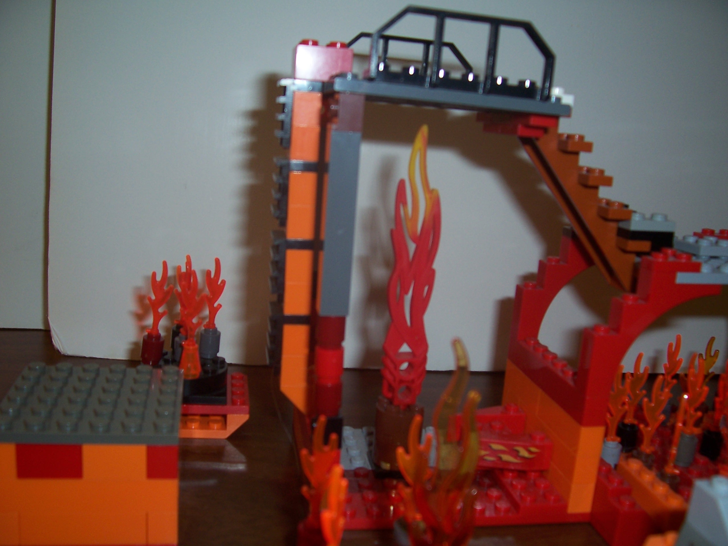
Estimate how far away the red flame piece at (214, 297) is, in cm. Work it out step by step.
Edge pixels: (217, 257), (214, 328)
Real size ≈ 2.7 cm
Size in the image = √((217 - 214)² + (328 - 257)²) = 71 px
Focal length ≈ 710 px
Distance from the camera = focal length · real size / size in the image = 710 · 2.7 / 71 = 27.0 cm
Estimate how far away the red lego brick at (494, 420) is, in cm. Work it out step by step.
Edge pixels: (456, 414), (525, 421)
Real size ≈ 2.4 cm
Size in the image = √((525 - 456)² + (421 - 414)²) = 69 px
Distance from the camera = focal length · real size / size in the image = 710 · 2.4 / 69 = 24.7 cm
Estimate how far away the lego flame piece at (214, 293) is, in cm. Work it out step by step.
Edge pixels: (216, 257), (213, 328)
Real size ≈ 2.7 cm
Size in the image = √((216 - 213)² + (328 - 257)²) = 71 px
Distance from the camera = focal length · real size / size in the image = 710 · 2.7 / 71 = 27.0 cm
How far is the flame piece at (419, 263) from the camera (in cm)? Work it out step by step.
Edge pixels: (421, 127), (403, 409)
Real size ≈ 8.9 cm
Size in the image = √((421 - 403)² + (409 - 127)²) = 283 px
Distance from the camera = focal length · real size / size in the image = 710 · 8.9 / 283 = 22.3 cm
